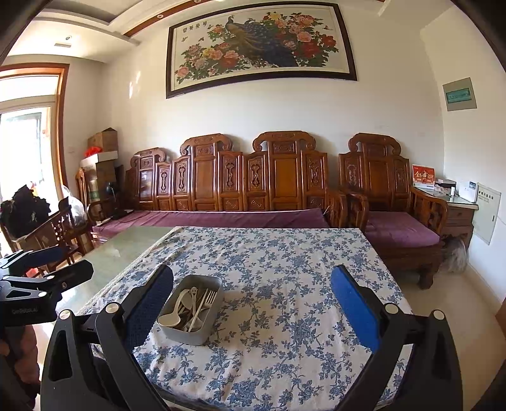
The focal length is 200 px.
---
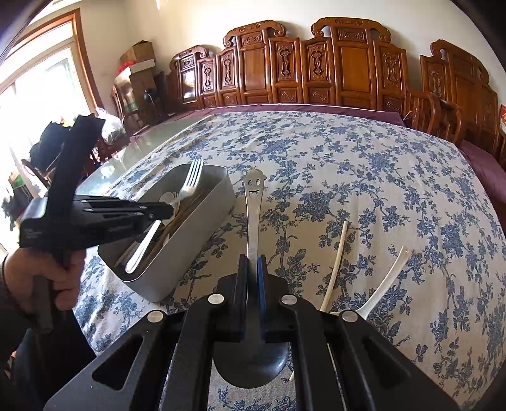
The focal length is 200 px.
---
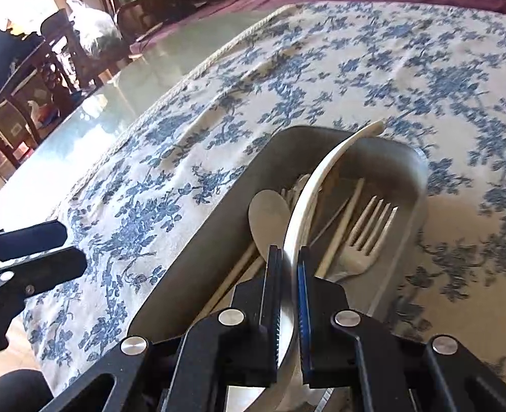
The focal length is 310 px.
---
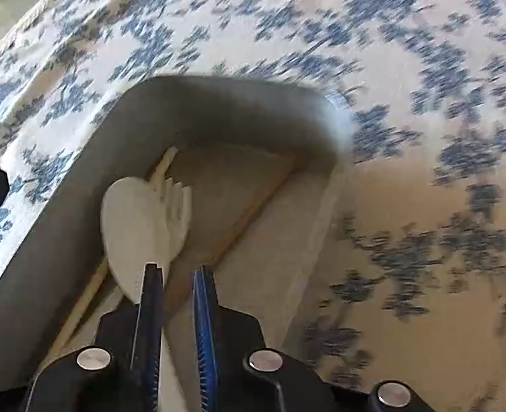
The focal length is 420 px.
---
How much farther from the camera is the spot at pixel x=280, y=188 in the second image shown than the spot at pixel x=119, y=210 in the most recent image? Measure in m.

0.11

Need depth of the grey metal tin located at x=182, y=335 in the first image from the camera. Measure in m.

0.34

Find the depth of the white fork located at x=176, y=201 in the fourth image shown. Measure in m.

0.21

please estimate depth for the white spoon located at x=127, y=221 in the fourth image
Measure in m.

0.20

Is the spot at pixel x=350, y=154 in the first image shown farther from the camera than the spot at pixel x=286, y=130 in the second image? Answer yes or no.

Yes.

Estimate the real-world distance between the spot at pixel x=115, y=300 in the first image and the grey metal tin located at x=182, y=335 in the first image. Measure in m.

0.32

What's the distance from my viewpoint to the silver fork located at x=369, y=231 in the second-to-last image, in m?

0.21

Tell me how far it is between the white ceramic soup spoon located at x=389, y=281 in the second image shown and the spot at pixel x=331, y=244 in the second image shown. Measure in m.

0.08

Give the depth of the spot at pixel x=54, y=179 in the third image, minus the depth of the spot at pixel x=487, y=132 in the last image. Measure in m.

0.26

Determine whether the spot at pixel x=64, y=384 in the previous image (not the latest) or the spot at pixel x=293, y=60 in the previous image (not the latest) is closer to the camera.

spot at pixel x=64, y=384 in the previous image (not the latest)

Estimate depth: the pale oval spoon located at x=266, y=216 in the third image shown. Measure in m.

0.23

